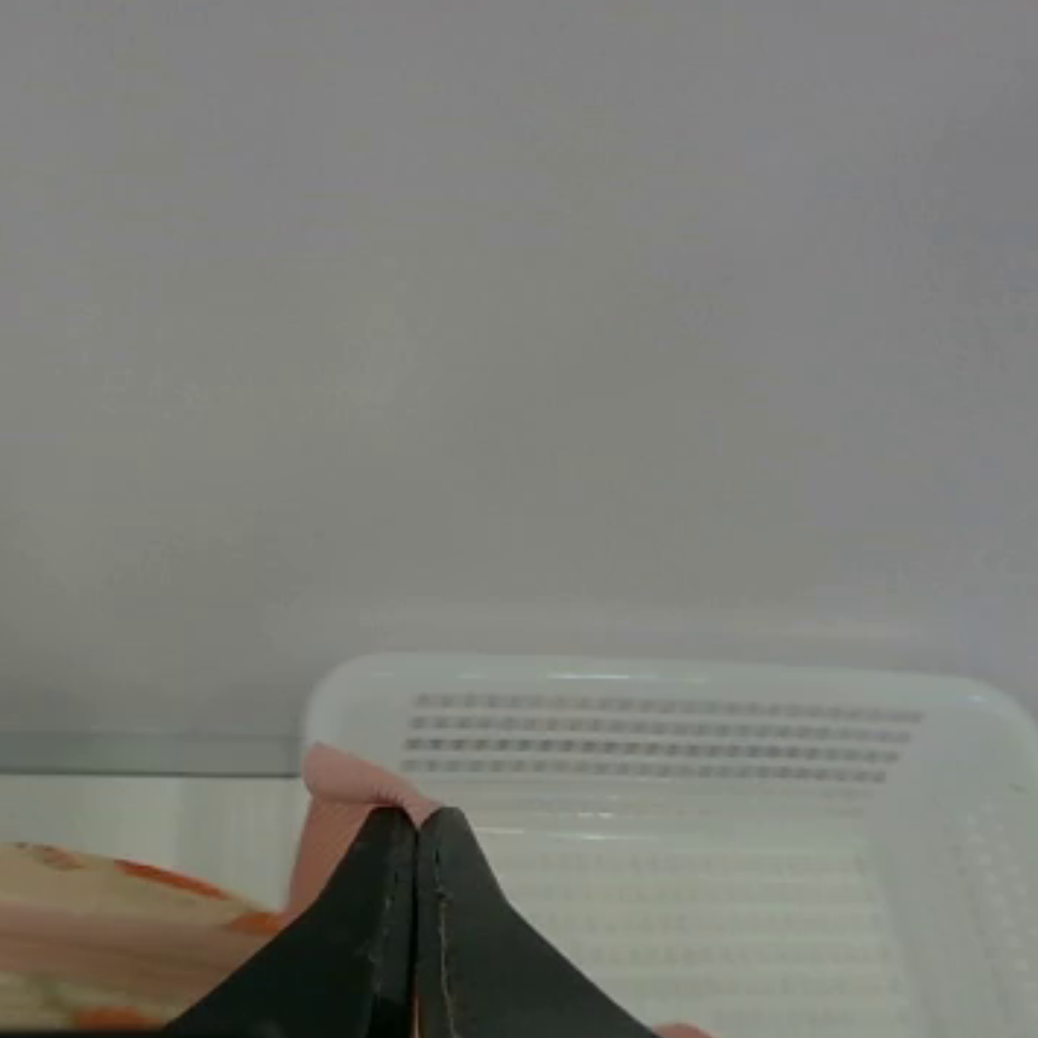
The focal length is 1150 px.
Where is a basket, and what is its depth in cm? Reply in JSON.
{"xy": [814, 866], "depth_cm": 59.5}
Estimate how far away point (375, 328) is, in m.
0.366
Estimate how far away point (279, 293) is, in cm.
35.1
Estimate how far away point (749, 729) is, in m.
0.554
